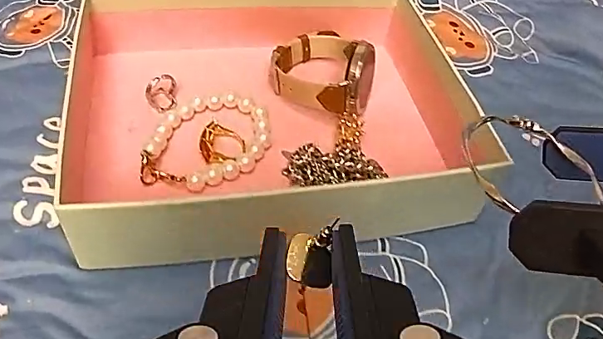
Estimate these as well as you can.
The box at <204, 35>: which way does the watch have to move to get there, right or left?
left
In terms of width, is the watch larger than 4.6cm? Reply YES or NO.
YES.
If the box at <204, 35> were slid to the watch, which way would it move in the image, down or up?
down
